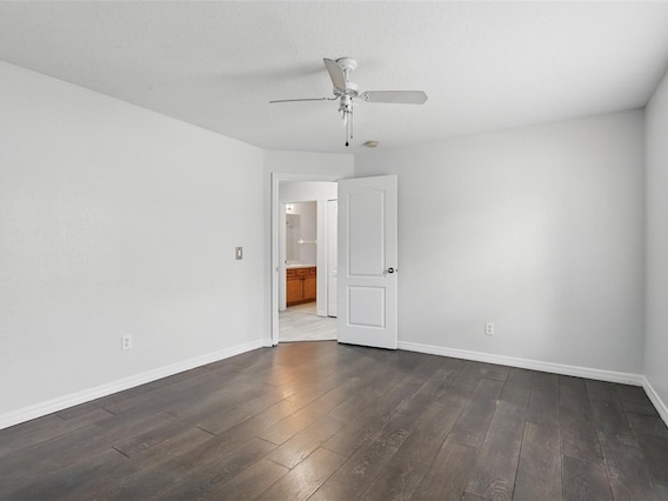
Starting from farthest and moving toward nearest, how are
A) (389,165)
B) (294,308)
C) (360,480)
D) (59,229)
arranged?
(294,308) > (389,165) > (59,229) > (360,480)

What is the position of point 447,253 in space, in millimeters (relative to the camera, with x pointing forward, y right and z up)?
(4016, 1249, -33)

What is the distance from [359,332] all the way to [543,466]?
105 inches

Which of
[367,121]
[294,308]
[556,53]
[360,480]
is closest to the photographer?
[360,480]

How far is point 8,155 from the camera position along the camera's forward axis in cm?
251

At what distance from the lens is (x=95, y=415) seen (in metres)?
2.66

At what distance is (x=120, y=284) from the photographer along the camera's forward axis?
311 cm

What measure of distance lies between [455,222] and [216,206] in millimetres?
2565

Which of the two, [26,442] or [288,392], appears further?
[288,392]

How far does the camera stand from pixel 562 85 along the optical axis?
2.68m

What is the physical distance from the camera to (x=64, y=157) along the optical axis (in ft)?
9.08

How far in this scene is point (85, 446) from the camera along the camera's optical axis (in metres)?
2.26

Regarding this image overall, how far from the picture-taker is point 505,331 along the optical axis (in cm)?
370

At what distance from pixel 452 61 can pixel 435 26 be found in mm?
425

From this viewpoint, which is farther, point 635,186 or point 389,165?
point 389,165

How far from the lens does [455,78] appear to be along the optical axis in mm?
2595

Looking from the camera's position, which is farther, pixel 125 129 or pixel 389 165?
pixel 389 165

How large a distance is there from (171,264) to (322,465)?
234 centimetres

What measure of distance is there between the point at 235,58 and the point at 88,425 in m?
2.61

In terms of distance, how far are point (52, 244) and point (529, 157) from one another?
412 centimetres

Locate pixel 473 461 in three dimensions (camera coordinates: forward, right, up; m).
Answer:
(2.03, 0.78, -1.17)

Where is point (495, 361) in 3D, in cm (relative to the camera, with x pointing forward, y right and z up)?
(374, 166, -114)

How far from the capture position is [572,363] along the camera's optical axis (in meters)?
3.38
